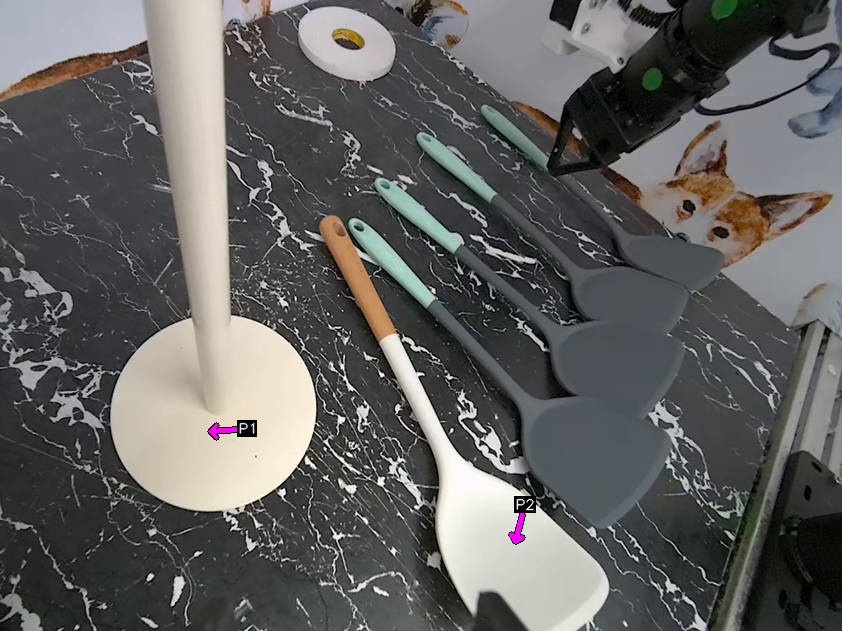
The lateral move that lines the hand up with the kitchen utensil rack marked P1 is 4 inches to the left.
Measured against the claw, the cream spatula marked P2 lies right.
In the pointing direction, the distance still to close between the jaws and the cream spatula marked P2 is 6 inches.
